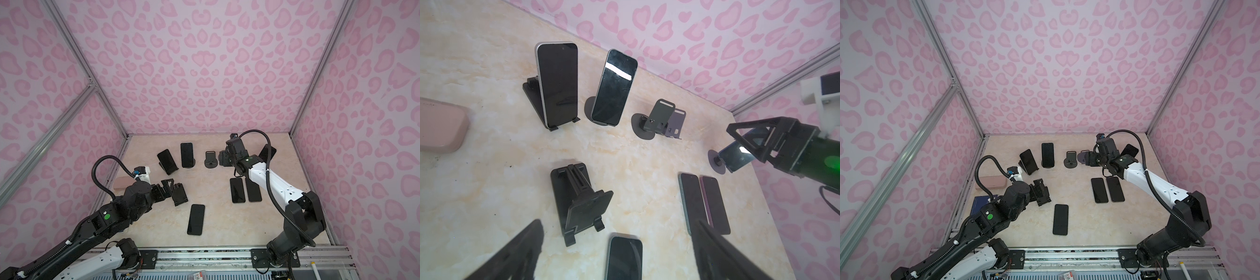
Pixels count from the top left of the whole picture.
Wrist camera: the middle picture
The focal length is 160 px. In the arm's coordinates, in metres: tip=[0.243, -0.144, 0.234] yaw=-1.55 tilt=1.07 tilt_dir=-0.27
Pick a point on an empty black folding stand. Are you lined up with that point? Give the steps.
Empty black folding stand: pixel (580, 202)
Where the gripper would land if it went straight down: (554, 236)
Offset right in the image ~ 0.012 m
Offset up in the image ~ 0.036 m
Image right, in the arm's axes = (cos(yaw), sin(yaw)) = (cos(-1.55), sin(-1.55)) = (0.021, -1.000)
Image up, in the arm's axes = (-sin(yaw), cos(yaw)) = (1.000, 0.021)
Move = offset right * image right + offset up * image up = 0.012 * (0.021, -1.000) + 0.036 * (1.000, 0.021) = (0.036, -0.011) m
New position = tip + move = (0.243, -0.144) + (0.036, -0.011) = (0.279, -0.155) m
Length of the move = sqrt(0.036**2 + (-0.011)**2) = 0.038 m
Lined up (within 0.02 m)? 0.038 >= 0.02, so no
